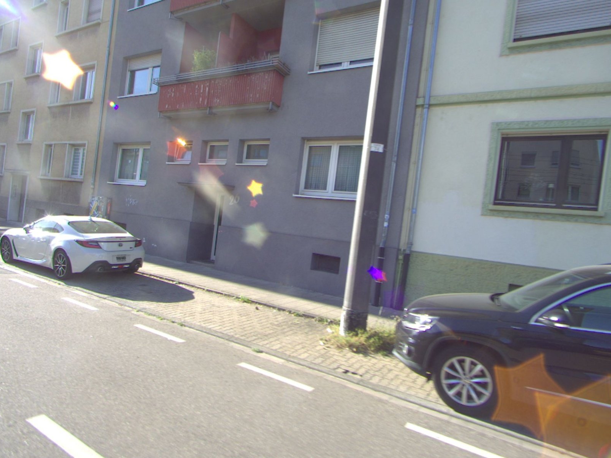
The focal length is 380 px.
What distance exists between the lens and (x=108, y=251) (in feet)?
26.7

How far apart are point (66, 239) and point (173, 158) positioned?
5408mm

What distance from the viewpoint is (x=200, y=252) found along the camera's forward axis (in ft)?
40.1

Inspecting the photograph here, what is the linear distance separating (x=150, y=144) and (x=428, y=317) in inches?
464

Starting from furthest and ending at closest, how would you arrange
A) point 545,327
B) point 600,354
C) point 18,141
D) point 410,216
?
point 18,141
point 410,216
point 545,327
point 600,354

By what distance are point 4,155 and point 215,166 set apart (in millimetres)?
15025

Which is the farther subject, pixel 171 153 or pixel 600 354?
pixel 171 153

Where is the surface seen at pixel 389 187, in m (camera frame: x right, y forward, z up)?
(1.90, 8.63, 0.90)

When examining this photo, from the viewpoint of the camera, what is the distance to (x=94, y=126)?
49.6 ft

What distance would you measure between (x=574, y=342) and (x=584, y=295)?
414 mm

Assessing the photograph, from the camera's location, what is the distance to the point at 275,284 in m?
9.88

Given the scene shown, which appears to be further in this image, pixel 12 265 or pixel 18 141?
pixel 18 141

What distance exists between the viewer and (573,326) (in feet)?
11.1

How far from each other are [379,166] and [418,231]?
3099mm

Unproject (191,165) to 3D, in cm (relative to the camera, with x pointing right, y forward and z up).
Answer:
(-364, 1196, 194)

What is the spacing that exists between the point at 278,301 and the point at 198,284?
85.0 inches

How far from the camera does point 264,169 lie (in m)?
10.5

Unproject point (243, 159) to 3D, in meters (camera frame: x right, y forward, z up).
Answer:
(-1.85, 11.23, 1.98)

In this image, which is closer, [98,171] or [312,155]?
[312,155]

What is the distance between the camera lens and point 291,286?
381 inches

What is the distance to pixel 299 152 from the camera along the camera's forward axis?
32.7 ft

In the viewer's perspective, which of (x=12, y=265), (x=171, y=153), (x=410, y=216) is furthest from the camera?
(x=171, y=153)

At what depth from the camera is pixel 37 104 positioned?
17723 millimetres
